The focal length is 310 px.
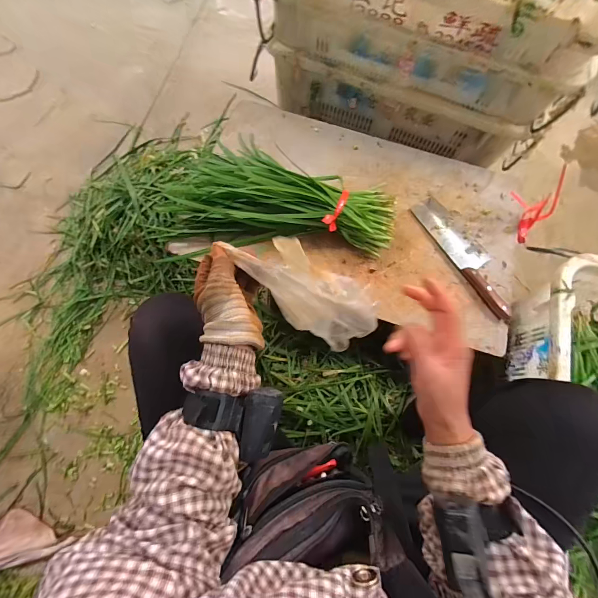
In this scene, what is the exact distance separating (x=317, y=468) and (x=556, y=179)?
1.34 meters

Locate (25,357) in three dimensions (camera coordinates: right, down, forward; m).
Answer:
(-0.719, 0.154, 0.823)

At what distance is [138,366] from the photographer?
409mm

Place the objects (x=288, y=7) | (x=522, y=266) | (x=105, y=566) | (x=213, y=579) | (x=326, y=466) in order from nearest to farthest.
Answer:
1. (x=105, y=566)
2. (x=213, y=579)
3. (x=326, y=466)
4. (x=288, y=7)
5. (x=522, y=266)

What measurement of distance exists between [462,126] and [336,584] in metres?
0.86

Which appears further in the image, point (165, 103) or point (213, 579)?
point (165, 103)

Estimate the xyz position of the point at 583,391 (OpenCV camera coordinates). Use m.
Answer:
(0.370, 0.121, 0.406)

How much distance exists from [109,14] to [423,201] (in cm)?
137.2

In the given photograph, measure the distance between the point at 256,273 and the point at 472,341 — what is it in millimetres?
454

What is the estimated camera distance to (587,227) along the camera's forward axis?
1.01 meters

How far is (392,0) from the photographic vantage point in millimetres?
567

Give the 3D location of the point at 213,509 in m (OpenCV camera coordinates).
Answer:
(-0.078, 0.192, 0.285)

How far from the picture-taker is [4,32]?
1.15 metres

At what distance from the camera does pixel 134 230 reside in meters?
0.84

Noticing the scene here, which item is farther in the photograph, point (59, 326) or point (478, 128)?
point (59, 326)

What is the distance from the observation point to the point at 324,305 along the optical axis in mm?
380

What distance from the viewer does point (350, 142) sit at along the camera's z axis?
2.310 ft

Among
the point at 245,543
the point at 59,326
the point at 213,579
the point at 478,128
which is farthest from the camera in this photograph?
the point at 59,326

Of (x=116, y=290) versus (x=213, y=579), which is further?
(x=116, y=290)

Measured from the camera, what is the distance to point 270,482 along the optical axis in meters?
0.34

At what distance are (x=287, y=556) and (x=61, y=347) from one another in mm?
821

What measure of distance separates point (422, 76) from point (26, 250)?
1.13 meters

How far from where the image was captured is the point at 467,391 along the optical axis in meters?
0.30
